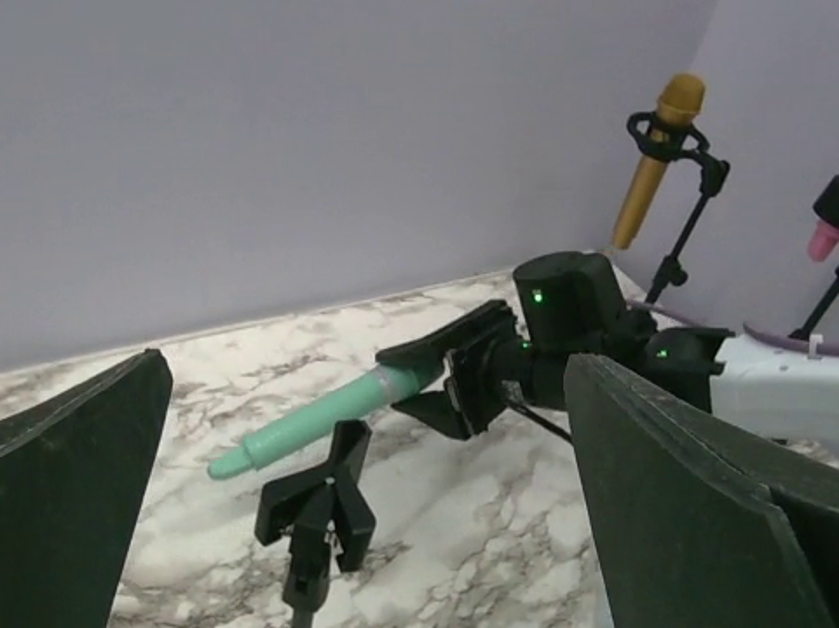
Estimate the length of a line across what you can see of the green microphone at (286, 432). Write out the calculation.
Physical size ≈ 20.5 cm
Edges: (209, 470), (421, 368)
Apparent size = sqrt((421 - 209)^2 + (470 - 368)^2) = 235 px
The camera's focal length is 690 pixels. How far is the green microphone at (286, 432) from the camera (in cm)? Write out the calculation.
Distance from the camera = focal length * physical size / apparent size = 690 * 20.5 / 235 = 60.2 cm
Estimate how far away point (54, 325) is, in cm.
70.1
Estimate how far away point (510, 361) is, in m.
0.564
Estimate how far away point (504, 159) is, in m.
0.887
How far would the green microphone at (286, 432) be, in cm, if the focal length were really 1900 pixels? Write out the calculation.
Distance from the camera = focal length * physical size / apparent size = 1900 * 20.5 / 235 = 165.7 cm
